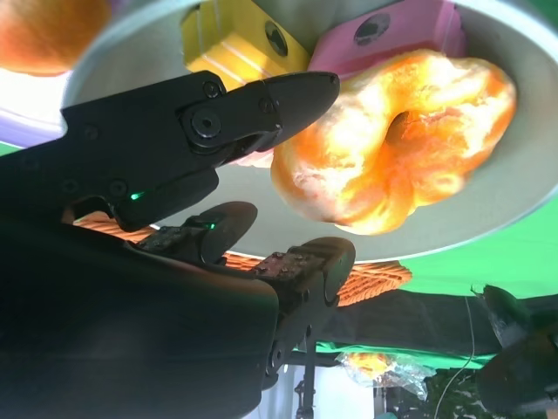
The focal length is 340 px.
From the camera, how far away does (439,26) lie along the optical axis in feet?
0.404

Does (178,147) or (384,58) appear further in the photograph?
(384,58)

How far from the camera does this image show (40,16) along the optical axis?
0.433 ft

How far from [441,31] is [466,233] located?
0.362 feet

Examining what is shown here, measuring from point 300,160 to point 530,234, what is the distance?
1.312 ft

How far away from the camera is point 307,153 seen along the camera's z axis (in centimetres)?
12.1

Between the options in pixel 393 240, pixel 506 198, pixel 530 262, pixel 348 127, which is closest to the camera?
pixel 348 127

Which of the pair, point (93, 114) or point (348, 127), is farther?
point (348, 127)

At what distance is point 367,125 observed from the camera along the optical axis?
120 millimetres

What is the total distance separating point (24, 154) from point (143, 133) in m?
0.022

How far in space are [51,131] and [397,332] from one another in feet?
2.885

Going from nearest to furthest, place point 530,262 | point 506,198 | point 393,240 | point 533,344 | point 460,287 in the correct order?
1. point 533,344
2. point 506,198
3. point 393,240
4. point 530,262
5. point 460,287

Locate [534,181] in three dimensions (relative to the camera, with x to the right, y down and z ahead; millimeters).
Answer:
(114, -12, 151)

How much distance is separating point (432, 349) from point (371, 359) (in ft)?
0.530

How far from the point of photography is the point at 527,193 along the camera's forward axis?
0.155m

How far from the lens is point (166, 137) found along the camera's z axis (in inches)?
2.98

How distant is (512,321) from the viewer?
16.4 centimetres

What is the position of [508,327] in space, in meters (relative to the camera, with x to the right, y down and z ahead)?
(0.111, 0.058, 0.164)

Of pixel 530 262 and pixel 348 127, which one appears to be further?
pixel 530 262

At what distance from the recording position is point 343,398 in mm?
1702

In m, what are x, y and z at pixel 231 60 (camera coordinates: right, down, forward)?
(-0.020, -0.057, 0.130)

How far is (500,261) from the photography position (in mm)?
482

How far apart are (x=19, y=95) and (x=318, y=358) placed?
116.1cm
